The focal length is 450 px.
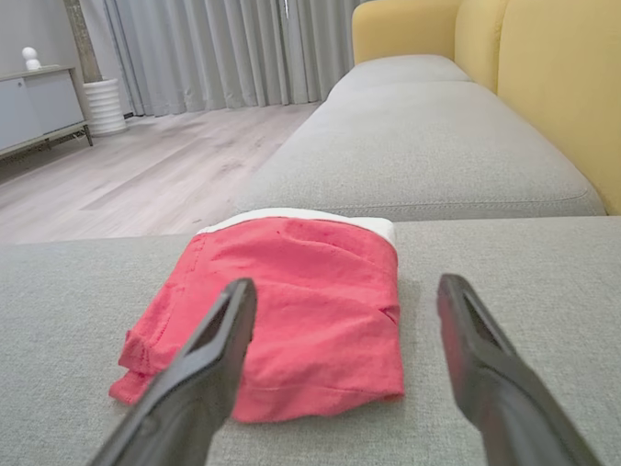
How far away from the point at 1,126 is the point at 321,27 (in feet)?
7.350

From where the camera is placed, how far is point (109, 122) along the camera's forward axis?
10.814 ft

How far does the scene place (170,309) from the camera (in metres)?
0.304

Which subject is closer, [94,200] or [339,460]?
[339,460]

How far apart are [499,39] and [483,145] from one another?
3.201ft

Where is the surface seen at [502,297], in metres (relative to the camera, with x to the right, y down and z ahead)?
(0.137, 0.046, 0.312)

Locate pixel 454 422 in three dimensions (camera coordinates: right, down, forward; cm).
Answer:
(7.3, 9.6, 22.1)

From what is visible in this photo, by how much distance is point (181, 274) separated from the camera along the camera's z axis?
33.2cm

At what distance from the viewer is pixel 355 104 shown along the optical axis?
121.4 cm

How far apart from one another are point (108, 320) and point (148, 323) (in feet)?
0.268

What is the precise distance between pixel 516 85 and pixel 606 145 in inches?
25.80

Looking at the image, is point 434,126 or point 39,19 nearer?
point 434,126

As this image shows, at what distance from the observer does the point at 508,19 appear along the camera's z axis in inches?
53.68

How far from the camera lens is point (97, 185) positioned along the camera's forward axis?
7.146 ft

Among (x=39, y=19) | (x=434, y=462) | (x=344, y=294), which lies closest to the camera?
(x=434, y=462)

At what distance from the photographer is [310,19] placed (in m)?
3.499

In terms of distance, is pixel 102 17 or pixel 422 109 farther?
pixel 102 17

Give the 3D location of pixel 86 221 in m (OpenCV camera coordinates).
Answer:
(-0.827, -0.042, 1.734)

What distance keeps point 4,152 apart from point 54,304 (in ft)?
8.052

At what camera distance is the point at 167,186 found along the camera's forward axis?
2.020 metres

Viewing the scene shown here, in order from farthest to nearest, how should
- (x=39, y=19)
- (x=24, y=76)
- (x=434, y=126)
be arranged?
1. (x=39, y=19)
2. (x=24, y=76)
3. (x=434, y=126)

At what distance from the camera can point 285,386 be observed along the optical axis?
0.744ft

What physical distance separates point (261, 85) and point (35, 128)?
172.6 cm
